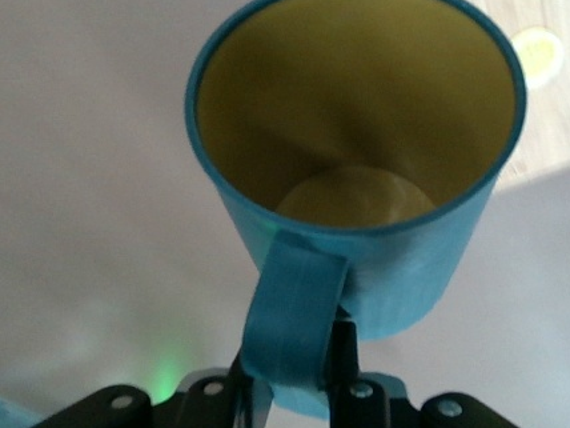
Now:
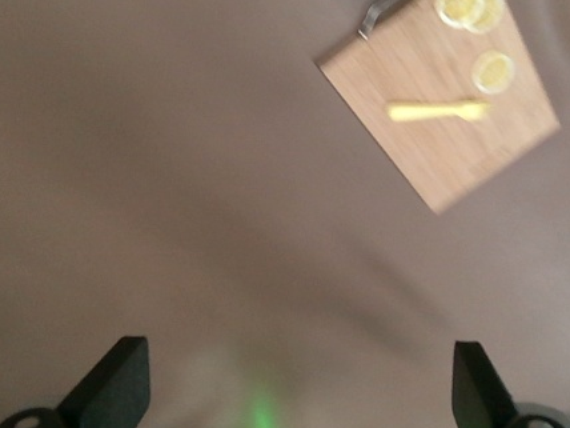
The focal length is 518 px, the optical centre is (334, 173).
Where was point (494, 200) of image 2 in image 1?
[489, 224]
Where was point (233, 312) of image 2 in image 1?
[133, 270]
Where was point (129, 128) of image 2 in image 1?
out of view
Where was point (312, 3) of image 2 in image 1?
out of view
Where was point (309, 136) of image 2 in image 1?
hidden
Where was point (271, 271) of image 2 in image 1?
[186, 235]
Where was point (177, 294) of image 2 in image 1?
[62, 231]
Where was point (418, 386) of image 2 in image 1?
hidden
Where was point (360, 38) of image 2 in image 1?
out of view
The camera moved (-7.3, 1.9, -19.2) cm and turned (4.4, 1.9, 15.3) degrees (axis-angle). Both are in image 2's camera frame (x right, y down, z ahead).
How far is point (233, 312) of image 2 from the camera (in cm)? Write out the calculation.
Same point in image 1: (133, 270)
Lens distortion: small
Without the rotation = (133, 270) rotated by (-4.4, -1.9, -15.3) degrees = (148, 367)
Shift in x = 148 − 233 = -85 px
Pixels from centre = 148 − 334 = -186 px
Depth = (focal length × move right − pixels from centre × move ahead) / shift = (518 × (-7.3) − (-186) × (-19.2)) / (-85) = (-3781.4 − 3571.2) / (-85) = -7352.6 / (-85) = 86.5 cm
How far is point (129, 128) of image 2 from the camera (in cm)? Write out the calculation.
Same point in image 1: out of view, so can't triangulate
Estimated depth ≈ 62.5 cm
